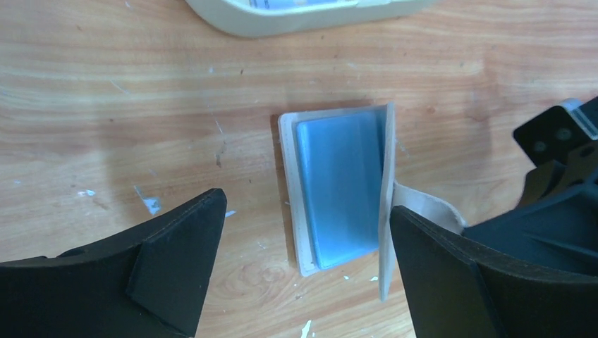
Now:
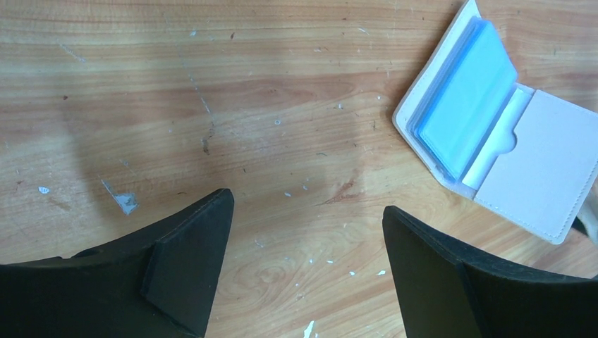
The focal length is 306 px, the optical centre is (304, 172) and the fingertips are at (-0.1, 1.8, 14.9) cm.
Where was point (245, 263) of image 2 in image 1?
[249, 262]
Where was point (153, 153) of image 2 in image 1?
[175, 165]
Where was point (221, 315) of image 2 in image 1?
[227, 309]
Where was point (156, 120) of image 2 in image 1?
[179, 138]
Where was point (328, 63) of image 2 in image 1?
[322, 92]
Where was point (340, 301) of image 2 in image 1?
[335, 303]
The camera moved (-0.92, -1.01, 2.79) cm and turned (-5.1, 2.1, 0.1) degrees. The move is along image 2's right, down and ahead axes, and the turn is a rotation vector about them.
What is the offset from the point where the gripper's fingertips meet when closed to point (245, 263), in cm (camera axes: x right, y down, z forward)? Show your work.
In image 1: (249, 262)
Lens distortion: small
Without the rotation = (249, 262) rotated by (5.1, -2.1, -0.1) degrees = (239, 234)
Shift in y = 234 - 263 = -29 px
Pixels from centre = 234 - 172 = 62 px
Depth = (focal length · move down - pixels from centre · move ahead) / shift = (306 · (-1.01) - 62 · 2.79) / (-29) = (-309.06 - 172.98) / (-29) = -482.04 / (-29) = 16.6 cm
Right of the camera = (x - centre x) · depth / focal length = (245 - 304) · 16.6 / 306 = -3.2 cm
Down from the camera = (y - centre y) · depth / focal length = (263 - 172) · 16.6 / 306 = 4.9 cm
From the fingertips = (right, down, depth) - fingertips = (-3.2, 4.9, 16.6) - (-0.1, 1.8, 14.9) = (-3.1, 3.1, 1.7) cm
Between the fingers? no
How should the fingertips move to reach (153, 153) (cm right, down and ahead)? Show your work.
In image 1: (175, 165)
Lens distortion: small
Without the rotation = (175, 165) rotated by (5.1, -2.1, -0.1) degrees = (161, 138)
Shift in y = 138 - 153 = -15 px
Pixels from centre = 138 - 172 = -34 px
Depth = (focal length · move down - pixels from centre · move ahead) / shift = (306 · (-1.01) - (-34) · 2.79) / (-15) = (-309.06 - (-94.86)) / (-15) = -214.2 / (-15) = 14.3 cm
Right of the camera = (x - centre x) · depth / focal length = (153 - 304) · 14.3 / 306 = -7.1 cm
Down from the camera = (y - centre y) · depth / focal length = (153 - 172) · 14.3 / 306 = -0.9 cm
From the fingertips = (right, down, depth) - fingertips = (-7.1, -0.9, 14.3) - (-0.1, 1.8, 14.9) = (-7.0, -2.7, -0.6) cm
Between the fingers? no
